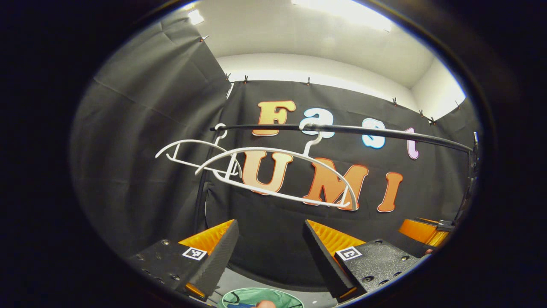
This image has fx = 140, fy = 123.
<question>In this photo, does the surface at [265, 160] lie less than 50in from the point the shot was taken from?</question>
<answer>Yes</answer>
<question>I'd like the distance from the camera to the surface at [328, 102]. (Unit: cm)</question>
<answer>77.6cm</answer>
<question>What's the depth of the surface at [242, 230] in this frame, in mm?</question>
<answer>697mm</answer>
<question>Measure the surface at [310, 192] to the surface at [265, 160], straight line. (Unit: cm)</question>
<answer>30.8cm</answer>
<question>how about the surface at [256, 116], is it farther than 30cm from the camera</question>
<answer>Yes</answer>
